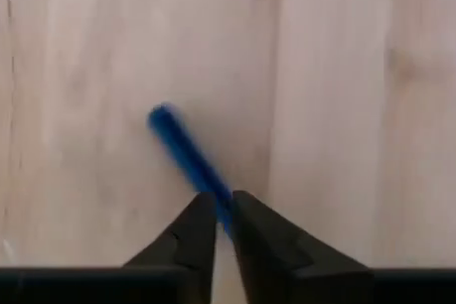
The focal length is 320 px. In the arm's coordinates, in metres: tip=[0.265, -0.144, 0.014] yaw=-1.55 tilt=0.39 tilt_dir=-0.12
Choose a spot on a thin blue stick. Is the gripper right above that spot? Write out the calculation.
Thin blue stick: at (185, 150)
Spot straight below the gripper: (217, 199)
Offset right in the image ≈ -0.013 m
Offset up in the image ≈ 0.020 m
Image right, in the arm's axes = (cos(yaw), sin(yaw)) = (cos(-1.55), sin(-1.55)) = (0.021, -1.000)
Image up, in the arm's axes = (-sin(yaw), cos(yaw)) = (1.000, 0.021)
Move = offset right × image right + offset up × image up = -0.013 × (0.021, -1.000) + 0.020 × (1.000, 0.021) = (0.020, 0.013) m
Goal = tip + move = (0.265, -0.144) + (0.020, 0.013) = (0.285, -0.131) m
Distance to move = √(0.020² + 0.013²) = 0.024 m
Lined up (within 0.02 m)? 0.024 ≥ 0.02, so no
